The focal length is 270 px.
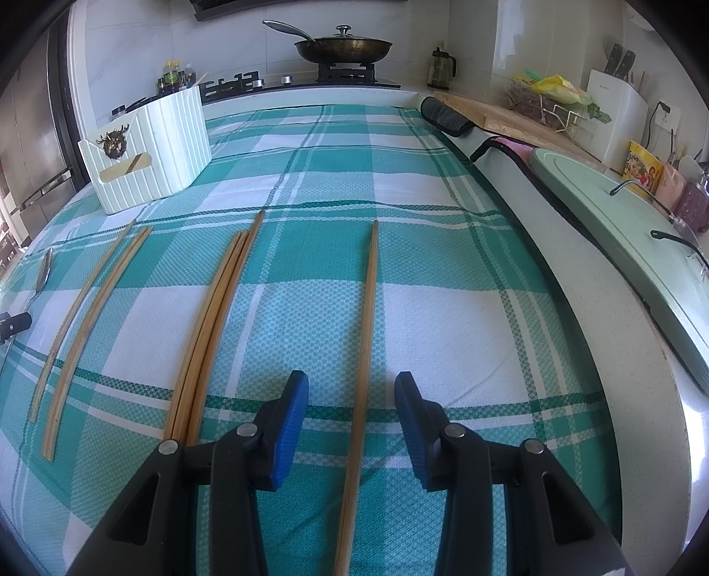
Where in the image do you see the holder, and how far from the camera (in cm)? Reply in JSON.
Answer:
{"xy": [151, 151], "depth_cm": 20.5}

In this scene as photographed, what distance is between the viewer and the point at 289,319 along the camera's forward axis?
147mm

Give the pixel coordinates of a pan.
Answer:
(344, 47)

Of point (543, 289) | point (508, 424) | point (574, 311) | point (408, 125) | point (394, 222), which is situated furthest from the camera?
point (408, 125)

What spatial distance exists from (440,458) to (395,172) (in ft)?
0.908

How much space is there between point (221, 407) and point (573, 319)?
218mm

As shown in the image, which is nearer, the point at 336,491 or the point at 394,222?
the point at 336,491

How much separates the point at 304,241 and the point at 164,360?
0.404 feet

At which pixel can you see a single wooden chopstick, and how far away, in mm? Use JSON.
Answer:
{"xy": [366, 355], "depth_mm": 133}

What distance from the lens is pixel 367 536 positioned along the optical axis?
0.078m

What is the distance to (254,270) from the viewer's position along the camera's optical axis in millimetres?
171

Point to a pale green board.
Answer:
(629,248)

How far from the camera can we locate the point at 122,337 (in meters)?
0.134

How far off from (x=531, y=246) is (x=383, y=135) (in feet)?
0.990

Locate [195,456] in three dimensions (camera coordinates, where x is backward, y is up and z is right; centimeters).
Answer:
(-6.6, -4.7, -4.8)

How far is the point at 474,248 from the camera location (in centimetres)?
18.4

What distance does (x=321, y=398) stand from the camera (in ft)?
0.390

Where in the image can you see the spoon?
(44, 266)

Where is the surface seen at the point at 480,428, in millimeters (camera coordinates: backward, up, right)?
(-106, -56, 60)

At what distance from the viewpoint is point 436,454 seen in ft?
0.224

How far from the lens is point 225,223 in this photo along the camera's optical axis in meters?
0.209

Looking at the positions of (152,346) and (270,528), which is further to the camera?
(152,346)
